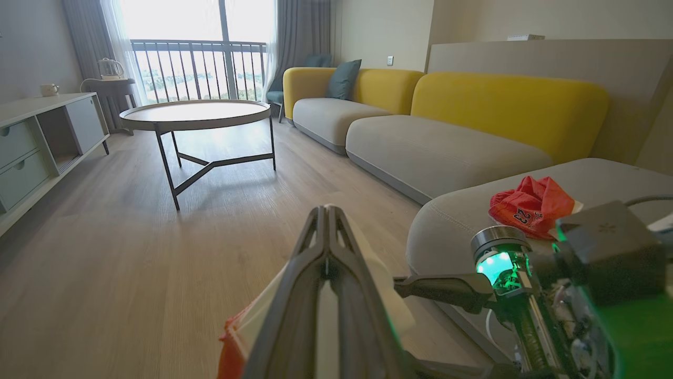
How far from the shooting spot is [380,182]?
1680 mm

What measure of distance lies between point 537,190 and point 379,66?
2654mm

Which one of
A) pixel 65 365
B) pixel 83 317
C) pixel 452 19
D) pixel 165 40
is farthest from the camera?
pixel 165 40

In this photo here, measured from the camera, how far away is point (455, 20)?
7.660 feet

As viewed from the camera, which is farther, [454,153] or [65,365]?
[454,153]

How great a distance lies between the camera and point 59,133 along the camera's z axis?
4.798 ft

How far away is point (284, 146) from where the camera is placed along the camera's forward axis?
2321mm

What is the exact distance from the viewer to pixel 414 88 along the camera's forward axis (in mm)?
2116

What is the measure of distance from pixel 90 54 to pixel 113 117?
26.81 inches

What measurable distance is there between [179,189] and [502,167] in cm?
154.0

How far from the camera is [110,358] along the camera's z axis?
66.5 centimetres

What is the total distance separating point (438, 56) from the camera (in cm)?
221.2

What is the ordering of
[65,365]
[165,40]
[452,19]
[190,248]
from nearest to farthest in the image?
[65,365]
[190,248]
[452,19]
[165,40]

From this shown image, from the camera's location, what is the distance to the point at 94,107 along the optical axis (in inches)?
72.42

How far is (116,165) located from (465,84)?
250.9 cm

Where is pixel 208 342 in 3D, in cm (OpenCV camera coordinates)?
(-35.5, 45.5, 71.6)

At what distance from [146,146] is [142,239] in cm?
152.5

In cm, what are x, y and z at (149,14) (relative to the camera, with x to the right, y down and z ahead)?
(-210.0, -189.7, 283.7)

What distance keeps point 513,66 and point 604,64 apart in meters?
0.495

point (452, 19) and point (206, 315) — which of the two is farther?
point (452, 19)

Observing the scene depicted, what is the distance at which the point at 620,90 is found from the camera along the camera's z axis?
121.8 cm

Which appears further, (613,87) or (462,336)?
(613,87)

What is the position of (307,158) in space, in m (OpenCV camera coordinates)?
(-0.210, -0.181, 2.053)
